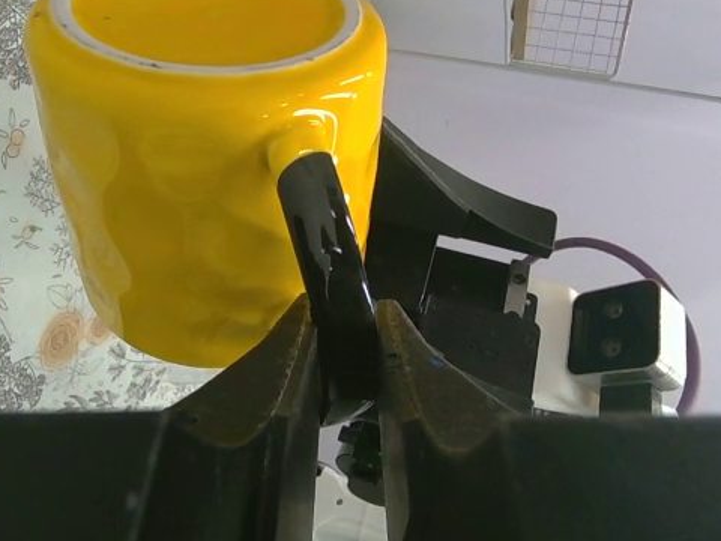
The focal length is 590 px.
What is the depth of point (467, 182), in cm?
25.2
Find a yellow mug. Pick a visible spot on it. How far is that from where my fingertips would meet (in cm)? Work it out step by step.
Where the fingertips would meet: pixel (349, 307), depth: about 14.9 cm
Yellow mug: pixel (214, 72), depth: about 11.4 cm
Ahead = object depth - fingertip depth = 11.4 - 14.9 = -3.5 cm
Right of the fingertips: about -2.6 cm
Down from the fingertips: about -4.9 cm
Total distance = sqrt(ahead^2 + right^2 + down^2) = sqrt((-3.5)^2 + (-2.6)^2 + (-4.9)^2) = 6.6 cm
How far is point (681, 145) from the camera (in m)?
0.80
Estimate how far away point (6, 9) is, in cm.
30.1
